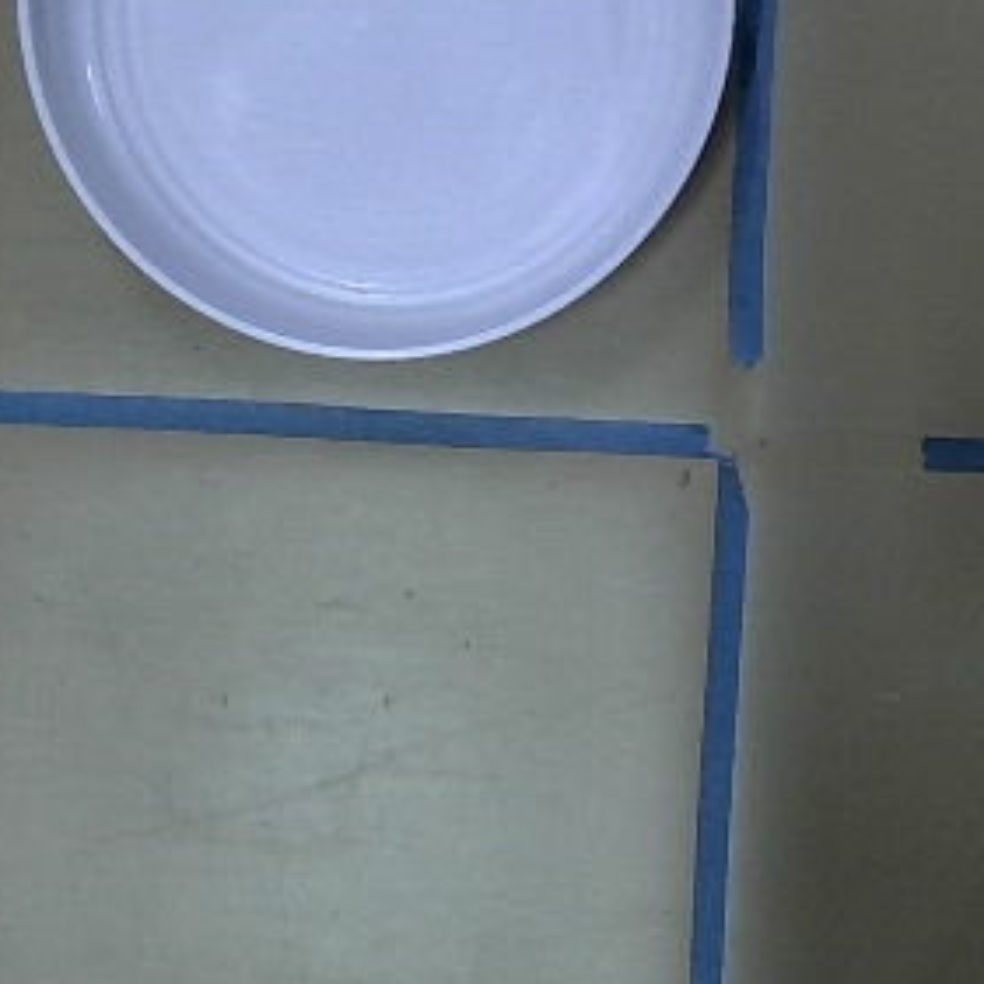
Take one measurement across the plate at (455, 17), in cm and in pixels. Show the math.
Actual size ~ 20.1 cm
Edges: (19, 17), (730, 17)
Size in the image = 730 - 19 = 711 px
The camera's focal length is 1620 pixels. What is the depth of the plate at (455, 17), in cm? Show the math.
Distance from the camera = focal length * actual size / size in the image = 1620 * 20.1 / 711 = 45.8 cm
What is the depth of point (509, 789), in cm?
49.9
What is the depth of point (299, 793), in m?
0.50
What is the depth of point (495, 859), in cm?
50.1
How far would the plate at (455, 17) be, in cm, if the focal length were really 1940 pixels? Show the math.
Distance from the camera = focal length * actual size / size in the image = 1940 * 20.1 / 711 = 54.8 cm
